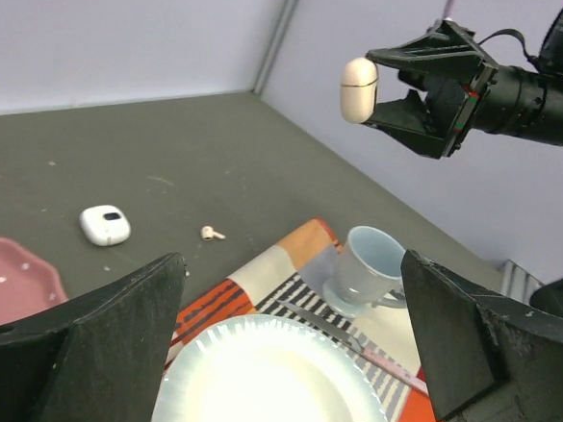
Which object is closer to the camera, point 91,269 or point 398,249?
point 91,269

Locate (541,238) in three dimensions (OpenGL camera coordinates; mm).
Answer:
(521, -56, -736)

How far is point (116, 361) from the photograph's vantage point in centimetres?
9.5

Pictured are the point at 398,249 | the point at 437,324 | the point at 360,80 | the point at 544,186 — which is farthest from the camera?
the point at 544,186

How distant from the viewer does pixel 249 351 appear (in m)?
0.36

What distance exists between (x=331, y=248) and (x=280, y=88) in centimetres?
56.0

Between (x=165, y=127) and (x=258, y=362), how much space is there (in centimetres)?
46.1

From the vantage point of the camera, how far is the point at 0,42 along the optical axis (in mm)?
498

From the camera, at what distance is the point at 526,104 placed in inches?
12.19

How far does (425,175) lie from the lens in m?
0.82

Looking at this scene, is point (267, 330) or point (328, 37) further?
point (328, 37)

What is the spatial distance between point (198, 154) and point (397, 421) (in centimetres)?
48.4

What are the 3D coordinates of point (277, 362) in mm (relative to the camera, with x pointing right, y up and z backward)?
(-4, -151, -371)

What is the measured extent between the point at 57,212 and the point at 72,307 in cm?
40.1

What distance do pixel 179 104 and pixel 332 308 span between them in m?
0.51

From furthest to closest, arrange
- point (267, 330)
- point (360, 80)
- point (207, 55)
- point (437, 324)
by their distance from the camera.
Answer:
1. point (207, 55)
2. point (267, 330)
3. point (360, 80)
4. point (437, 324)

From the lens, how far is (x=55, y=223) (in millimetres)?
421

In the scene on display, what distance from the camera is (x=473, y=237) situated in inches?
31.82

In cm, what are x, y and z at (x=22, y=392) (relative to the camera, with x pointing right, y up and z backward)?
(-4.3, -3.0, -6.3)

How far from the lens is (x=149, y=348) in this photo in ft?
0.38

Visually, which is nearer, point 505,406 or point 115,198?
point 505,406

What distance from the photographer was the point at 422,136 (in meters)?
0.31

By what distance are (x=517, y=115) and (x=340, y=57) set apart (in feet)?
2.00
